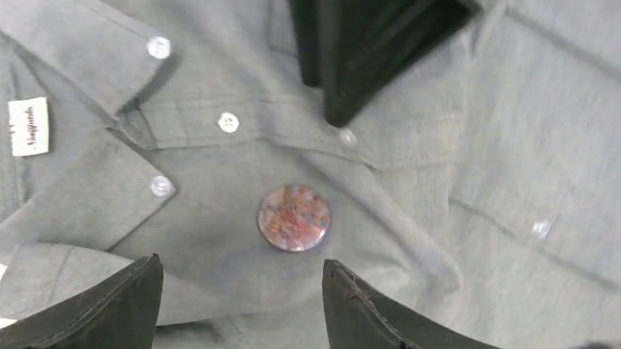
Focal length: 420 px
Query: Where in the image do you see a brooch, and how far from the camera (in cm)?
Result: column 293, row 217, 24.5 cm
